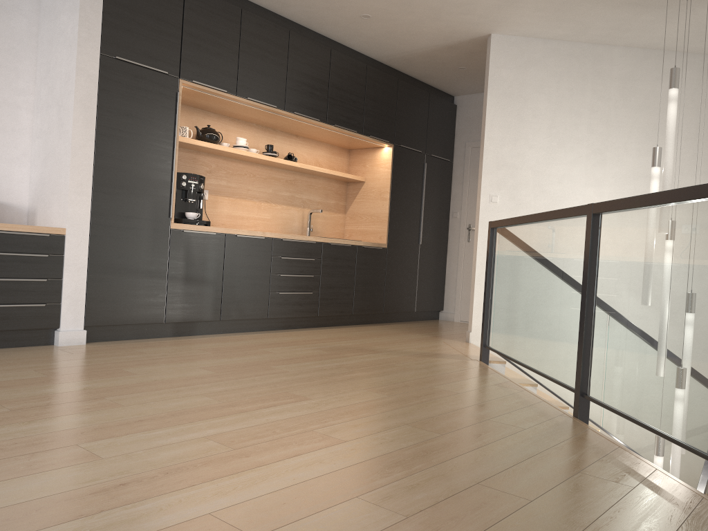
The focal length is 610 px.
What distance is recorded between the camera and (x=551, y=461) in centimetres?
218

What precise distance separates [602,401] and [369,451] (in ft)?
3.76

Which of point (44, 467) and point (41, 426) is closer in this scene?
point (44, 467)

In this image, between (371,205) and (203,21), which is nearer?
(203,21)

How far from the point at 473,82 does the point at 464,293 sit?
2.39 m

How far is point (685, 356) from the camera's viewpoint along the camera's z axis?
2123 mm

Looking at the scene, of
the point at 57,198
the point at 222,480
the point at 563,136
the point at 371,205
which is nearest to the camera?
the point at 222,480

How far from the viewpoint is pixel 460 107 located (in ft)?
24.1

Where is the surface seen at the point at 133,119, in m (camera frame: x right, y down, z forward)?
(-1.51, -1.00, 4.20)

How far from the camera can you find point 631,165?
17.9ft

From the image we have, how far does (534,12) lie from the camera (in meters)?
4.82

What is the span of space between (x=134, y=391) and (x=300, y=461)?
116cm

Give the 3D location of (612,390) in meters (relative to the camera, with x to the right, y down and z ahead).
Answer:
(1.09, 0.53, 2.59)

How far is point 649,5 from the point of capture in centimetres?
458

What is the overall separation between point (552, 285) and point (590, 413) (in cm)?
167

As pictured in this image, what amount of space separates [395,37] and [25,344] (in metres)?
3.94

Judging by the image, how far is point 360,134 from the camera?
6.04 m

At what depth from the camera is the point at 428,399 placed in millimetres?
3037

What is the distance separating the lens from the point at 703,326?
2.04 meters

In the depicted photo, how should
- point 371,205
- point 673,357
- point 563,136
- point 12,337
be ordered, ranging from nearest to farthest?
point 673,357
point 12,337
point 563,136
point 371,205

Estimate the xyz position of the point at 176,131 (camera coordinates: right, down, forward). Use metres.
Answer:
(-1.28, -0.97, 4.44)

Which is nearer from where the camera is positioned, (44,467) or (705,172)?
(44,467)

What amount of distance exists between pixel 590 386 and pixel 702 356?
794 millimetres
